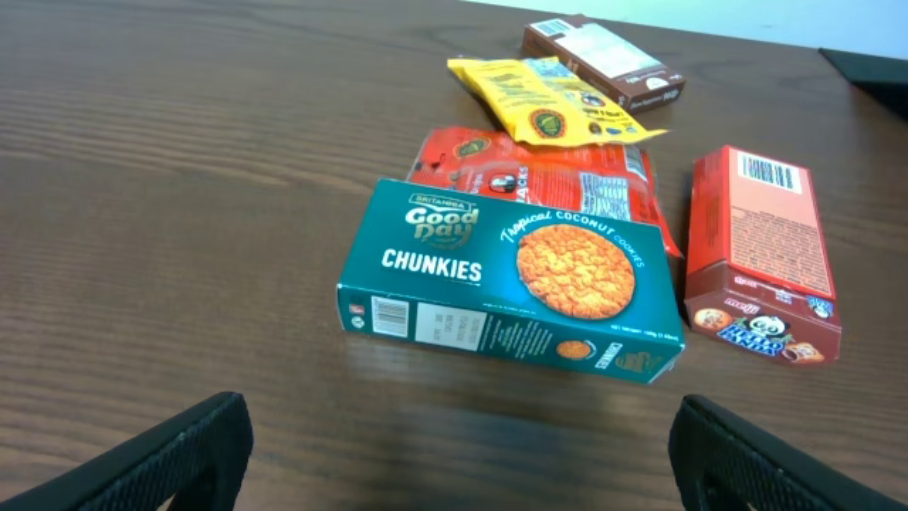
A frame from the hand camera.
how far away is the yellow snack bag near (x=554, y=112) from the camera in this shot
Options: 51.5 cm | 14.1 cm | 21.8 cm | 33.5 cm
33.5 cm
Which way should the end effector shift to line up with the yellow snack bag, left or right?
Options: left | right
right
Lateral offset direction of the dark green pack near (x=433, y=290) relative to the TCP: left or right?
Options: right | left
left
The yellow snack bag: does the gripper go up or down in its camera picture to point straight at it?
Options: down | up
up
